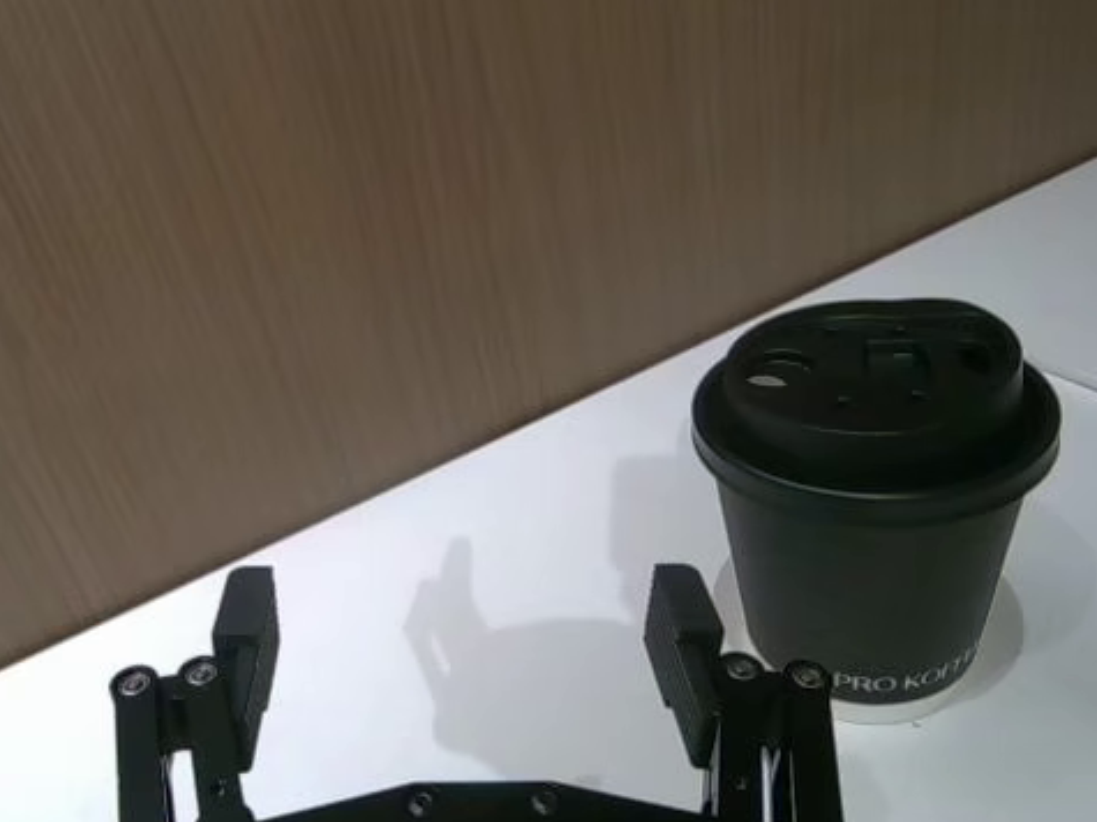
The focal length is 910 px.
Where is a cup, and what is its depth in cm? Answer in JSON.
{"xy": [874, 499], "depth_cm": 20.4}
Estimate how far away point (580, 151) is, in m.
0.411
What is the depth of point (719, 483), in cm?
23.5
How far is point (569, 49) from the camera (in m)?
0.388
